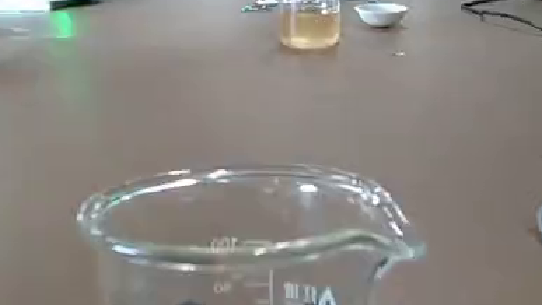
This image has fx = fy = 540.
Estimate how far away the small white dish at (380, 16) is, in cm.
68.4
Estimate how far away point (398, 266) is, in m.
0.21
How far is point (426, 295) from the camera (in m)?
0.20
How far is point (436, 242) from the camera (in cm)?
22.9
